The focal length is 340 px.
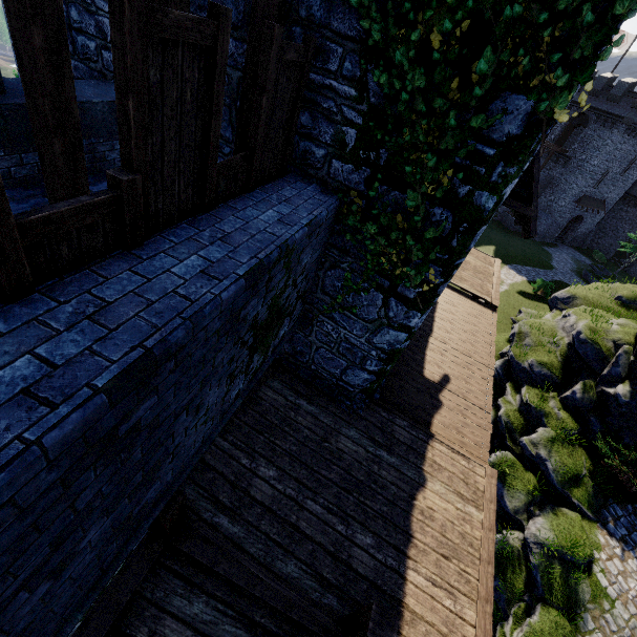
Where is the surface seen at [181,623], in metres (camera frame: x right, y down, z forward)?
(-1.72, 3.81, 4.10)

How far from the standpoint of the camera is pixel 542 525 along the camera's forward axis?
36.1 feet

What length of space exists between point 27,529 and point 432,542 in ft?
19.4

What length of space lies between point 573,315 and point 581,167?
33393 millimetres

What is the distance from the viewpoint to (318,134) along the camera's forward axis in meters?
5.07

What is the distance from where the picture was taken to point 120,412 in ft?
6.85

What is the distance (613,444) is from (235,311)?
15.5 metres

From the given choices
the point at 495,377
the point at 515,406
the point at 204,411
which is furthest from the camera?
the point at 495,377

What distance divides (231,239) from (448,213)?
10.3 ft

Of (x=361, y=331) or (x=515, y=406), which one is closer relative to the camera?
(x=361, y=331)

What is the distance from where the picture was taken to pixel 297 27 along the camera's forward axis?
4534 millimetres

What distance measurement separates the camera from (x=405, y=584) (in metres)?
5.09

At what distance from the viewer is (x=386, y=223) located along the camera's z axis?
512 centimetres

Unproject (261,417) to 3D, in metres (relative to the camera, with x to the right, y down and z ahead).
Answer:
(-1.11, 1.93, 6.51)

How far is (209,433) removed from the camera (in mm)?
4355

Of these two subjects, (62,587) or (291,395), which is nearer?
(62,587)

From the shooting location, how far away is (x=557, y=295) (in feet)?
68.3

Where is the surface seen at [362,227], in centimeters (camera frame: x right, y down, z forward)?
(69, -142, 529)

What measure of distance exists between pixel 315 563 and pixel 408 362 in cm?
553

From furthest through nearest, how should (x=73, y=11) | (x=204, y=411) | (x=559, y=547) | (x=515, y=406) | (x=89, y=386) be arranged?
(x=515, y=406), (x=559, y=547), (x=73, y=11), (x=204, y=411), (x=89, y=386)

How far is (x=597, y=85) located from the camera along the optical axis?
124 ft

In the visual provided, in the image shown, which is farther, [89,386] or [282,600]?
[282,600]

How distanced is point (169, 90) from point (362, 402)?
647 centimetres
